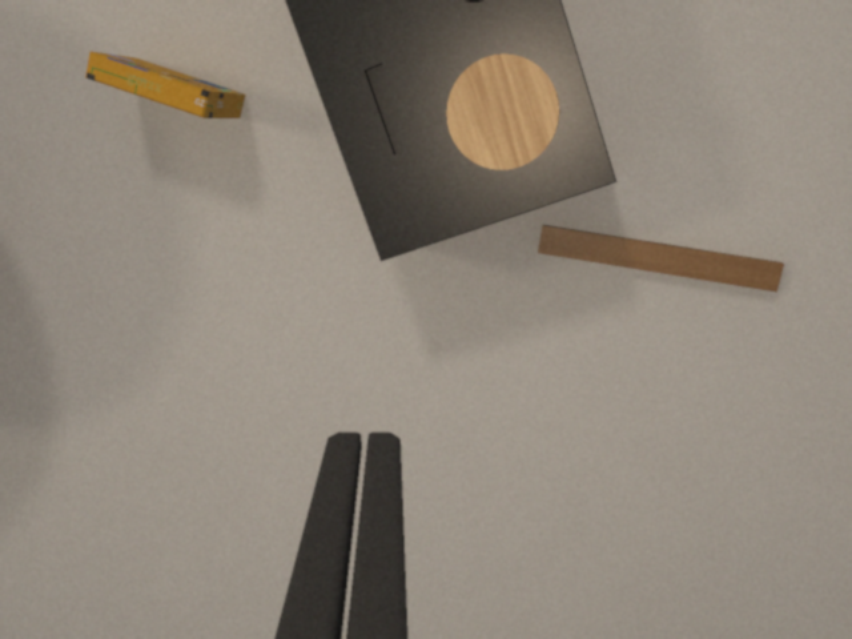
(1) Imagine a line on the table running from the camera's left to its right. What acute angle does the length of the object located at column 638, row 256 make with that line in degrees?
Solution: 8°.
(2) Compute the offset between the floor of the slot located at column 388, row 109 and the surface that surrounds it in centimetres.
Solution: 0.4 cm.
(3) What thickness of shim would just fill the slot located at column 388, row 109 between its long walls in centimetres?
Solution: 0.7 cm.
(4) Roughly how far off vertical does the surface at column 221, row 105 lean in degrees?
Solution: 0°.
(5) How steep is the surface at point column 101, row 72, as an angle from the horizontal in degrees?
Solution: 1°.
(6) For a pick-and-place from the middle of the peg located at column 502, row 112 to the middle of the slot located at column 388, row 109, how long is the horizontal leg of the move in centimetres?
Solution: 4.3 cm.
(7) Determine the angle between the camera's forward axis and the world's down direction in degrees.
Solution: 17°.
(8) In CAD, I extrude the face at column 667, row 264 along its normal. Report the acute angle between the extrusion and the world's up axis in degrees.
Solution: 0°.
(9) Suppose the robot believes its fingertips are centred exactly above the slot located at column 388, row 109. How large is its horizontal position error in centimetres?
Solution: 6.4 cm.
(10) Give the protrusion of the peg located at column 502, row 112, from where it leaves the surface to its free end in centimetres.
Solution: 1.4 cm.
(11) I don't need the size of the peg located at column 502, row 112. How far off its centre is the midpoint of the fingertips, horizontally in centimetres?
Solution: 5.0 cm.
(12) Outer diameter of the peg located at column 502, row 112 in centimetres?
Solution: 3.8 cm.
